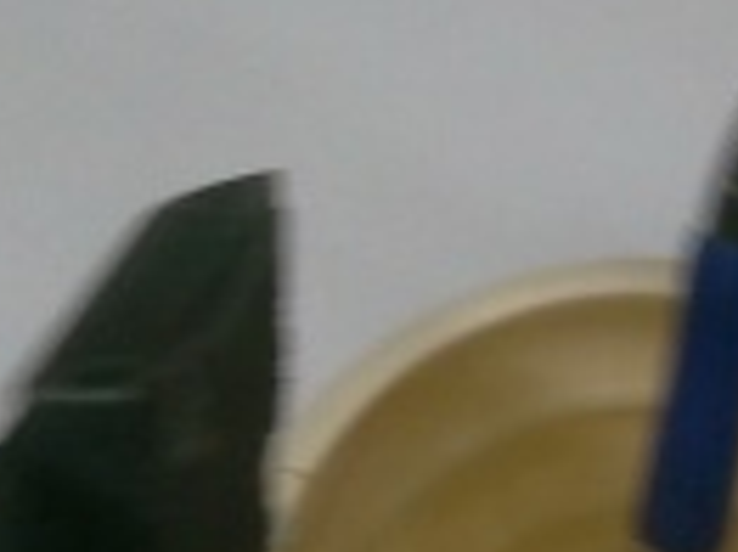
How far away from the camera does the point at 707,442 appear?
0.412 ft

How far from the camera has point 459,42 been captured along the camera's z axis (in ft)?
1.080

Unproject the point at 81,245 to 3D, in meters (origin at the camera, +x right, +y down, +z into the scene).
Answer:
(-0.071, -0.008, 0.315)

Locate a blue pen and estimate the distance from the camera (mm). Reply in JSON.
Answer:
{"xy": [707, 380], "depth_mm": 124}

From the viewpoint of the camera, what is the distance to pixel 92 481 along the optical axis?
0.073m

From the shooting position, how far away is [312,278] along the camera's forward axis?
0.956 feet

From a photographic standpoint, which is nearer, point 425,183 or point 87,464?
point 87,464

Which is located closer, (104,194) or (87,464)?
(87,464)

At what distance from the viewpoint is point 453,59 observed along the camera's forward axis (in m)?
0.326

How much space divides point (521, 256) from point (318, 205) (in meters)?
0.055

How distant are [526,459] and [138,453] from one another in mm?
109

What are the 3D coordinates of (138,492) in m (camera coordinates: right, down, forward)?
(-0.013, 0.012, 0.073)

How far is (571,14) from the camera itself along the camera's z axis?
12.81 inches

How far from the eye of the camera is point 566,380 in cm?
16.4

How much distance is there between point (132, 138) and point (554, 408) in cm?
19.8

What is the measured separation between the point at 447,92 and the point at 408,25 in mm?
31

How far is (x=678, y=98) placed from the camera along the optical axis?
29.9 cm
